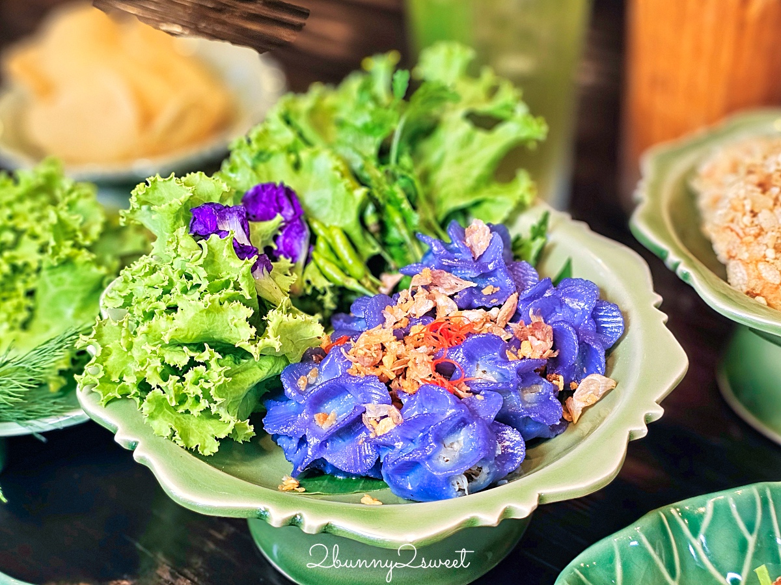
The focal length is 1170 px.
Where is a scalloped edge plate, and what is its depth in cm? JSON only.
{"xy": [481, 507], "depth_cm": 34.2}
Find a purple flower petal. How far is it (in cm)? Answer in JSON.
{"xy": [223, 226], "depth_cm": 39.6}
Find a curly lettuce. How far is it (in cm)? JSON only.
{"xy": [394, 153], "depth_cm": 46.6}
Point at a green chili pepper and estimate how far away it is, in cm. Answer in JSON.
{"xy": [339, 276], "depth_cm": 43.1}
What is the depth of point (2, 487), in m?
0.43
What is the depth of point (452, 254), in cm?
41.3
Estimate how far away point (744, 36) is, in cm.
53.8
